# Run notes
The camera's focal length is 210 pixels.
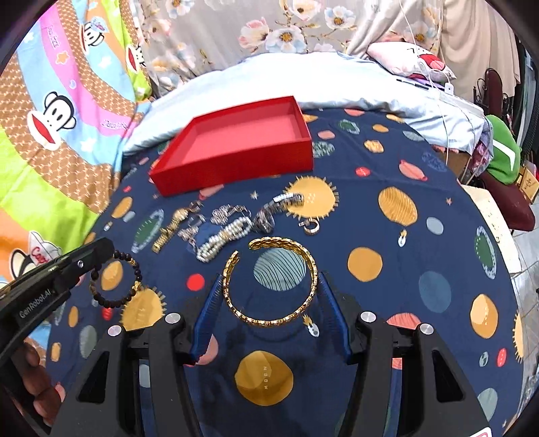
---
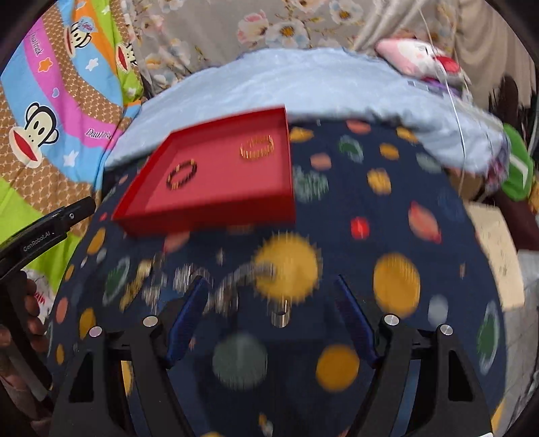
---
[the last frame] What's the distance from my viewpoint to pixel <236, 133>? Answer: 14.7 in from the camera.
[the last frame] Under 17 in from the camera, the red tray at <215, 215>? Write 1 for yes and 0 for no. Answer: 1
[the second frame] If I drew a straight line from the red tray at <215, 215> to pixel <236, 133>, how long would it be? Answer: It comes to 9.2 in.
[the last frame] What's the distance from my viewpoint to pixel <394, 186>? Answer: Around 9.2 in.
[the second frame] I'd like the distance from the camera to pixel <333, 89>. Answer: The depth is 16.5 in.
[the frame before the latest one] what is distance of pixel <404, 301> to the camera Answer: It's 5.7 in away.
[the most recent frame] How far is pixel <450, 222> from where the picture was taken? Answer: It's roughly 7.2 in from the lens.
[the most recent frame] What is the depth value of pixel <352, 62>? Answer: Estimated at 26.2 in.
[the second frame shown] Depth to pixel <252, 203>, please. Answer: 7.8 in from the camera.
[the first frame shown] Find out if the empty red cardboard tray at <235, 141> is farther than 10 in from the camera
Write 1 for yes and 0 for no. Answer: 1
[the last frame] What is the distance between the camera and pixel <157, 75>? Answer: Estimated at 32.3 in.
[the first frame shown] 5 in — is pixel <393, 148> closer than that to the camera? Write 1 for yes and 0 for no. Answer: 0
